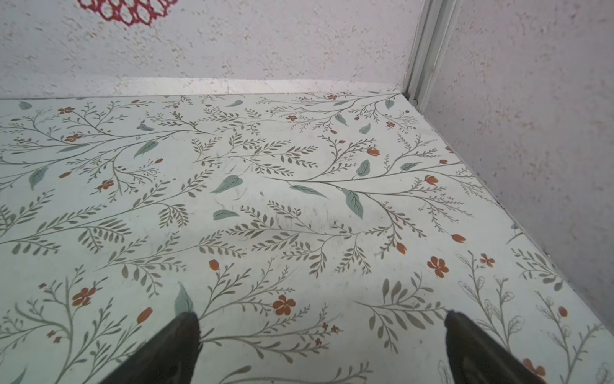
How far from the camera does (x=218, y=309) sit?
7.26 inches

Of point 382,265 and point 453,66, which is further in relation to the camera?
point 453,66

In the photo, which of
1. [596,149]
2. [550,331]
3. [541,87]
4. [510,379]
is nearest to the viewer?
[510,379]

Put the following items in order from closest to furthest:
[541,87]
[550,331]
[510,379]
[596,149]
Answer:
[510,379], [550,331], [596,149], [541,87]

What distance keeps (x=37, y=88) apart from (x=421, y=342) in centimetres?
58.2

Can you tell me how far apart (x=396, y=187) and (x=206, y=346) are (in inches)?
8.38

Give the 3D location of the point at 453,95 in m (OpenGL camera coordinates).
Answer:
(0.238, 0.147, -0.396)

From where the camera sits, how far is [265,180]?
10.80 inches

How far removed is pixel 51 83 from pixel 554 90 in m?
0.671

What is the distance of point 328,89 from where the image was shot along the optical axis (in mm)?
454

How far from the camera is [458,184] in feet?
0.904

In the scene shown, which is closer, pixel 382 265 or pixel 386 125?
pixel 382 265

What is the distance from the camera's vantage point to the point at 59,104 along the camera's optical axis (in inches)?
14.54

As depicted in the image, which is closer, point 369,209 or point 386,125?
point 369,209

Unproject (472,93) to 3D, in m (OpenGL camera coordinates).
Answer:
(0.245, 0.135, -0.356)

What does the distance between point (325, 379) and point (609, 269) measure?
273 millimetres

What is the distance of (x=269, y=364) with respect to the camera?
6.41 inches

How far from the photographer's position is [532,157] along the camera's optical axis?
0.278 m

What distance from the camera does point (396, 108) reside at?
394 mm

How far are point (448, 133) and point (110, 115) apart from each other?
50.2 cm

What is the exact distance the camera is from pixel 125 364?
7.2cm

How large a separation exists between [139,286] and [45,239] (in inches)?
3.83

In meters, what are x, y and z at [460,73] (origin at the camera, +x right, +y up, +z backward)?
(0.239, 0.172, -0.376)
